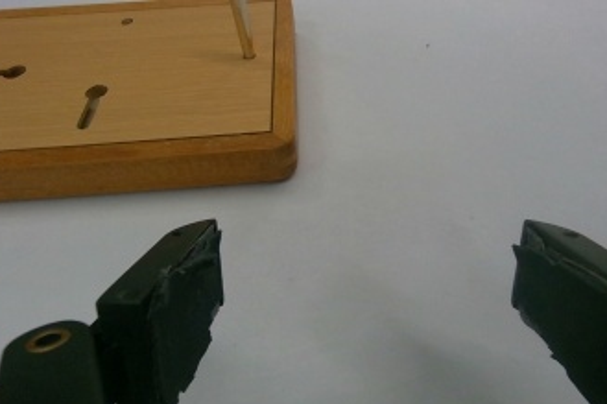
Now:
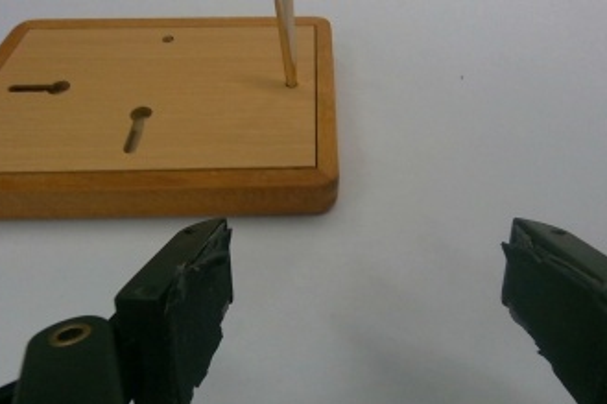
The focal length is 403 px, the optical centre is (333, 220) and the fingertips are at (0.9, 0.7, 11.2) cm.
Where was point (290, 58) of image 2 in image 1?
[245, 31]
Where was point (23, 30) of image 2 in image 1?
out of view
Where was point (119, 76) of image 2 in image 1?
[75, 58]
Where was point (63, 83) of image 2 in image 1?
[19, 68]
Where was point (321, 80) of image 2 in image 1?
[279, 50]
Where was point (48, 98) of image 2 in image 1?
[3, 82]
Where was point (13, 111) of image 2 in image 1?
out of view
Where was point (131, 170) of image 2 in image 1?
[84, 145]
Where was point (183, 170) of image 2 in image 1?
[136, 142]
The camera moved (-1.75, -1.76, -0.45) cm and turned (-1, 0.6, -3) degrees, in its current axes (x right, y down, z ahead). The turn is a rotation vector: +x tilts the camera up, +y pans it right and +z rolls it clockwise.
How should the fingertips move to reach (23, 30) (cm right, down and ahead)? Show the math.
Match in image 1: out of view, so can't triangulate
Estimated depth: about 21.1 cm
Right of the camera: about -16.4 cm
Down from the camera: about -10.1 cm
From the fingertips = (right, down, depth) - fingertips = (-16.4, -10.1, 21.1) - (0.9, 0.7, 11.2) = (-17.3, -10.8, 9.9) cm
Between the fingers? no
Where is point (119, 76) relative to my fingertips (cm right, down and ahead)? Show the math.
Match in image 1: (75, 58)
Lens distortion: small
Without the rotation = (75, 58) rotated by (1, -0.6, 3) degrees = (76, 35)
Disparity in x = 76 - 119 = -43 px
Pixels from centre = 76 - 333 = -257 px
Depth = (focal length * move right - pixels from centre * move ahead) / disparity = (403 * (-1.75) - (-257) * (-0.45)) / (-43) = (-705.25 - 115.65) / (-43) = -820.9 / (-43) = 19.1 cm
Right of the camera: about -10.3 cm
Down from the camera: about -6.9 cm
From the fingertips = (right, down, depth) - fingertips = (-10.3, -6.9, 19.1) - (0.9, 0.7, 11.2) = (-11.2, -7.6, 7.9) cm
Between the fingers? no
